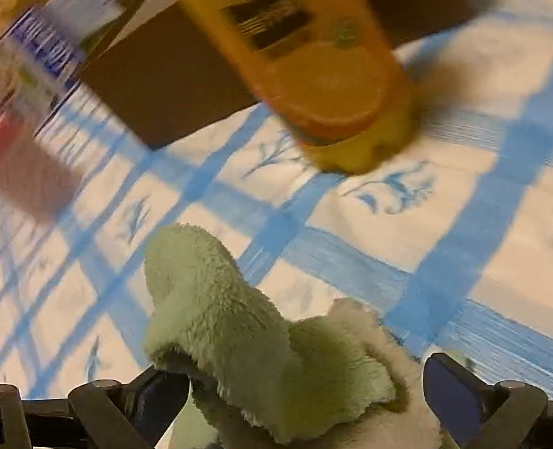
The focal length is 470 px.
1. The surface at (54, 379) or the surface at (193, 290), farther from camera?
surface at (54, 379)
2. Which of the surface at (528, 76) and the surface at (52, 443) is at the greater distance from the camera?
surface at (528, 76)
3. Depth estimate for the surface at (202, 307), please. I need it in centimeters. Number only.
11.6
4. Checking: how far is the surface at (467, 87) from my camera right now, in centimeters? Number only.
27.2
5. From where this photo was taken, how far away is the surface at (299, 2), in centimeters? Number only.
21.4
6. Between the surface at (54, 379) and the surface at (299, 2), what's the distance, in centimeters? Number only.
33.2
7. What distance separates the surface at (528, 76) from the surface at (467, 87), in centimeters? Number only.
4.0
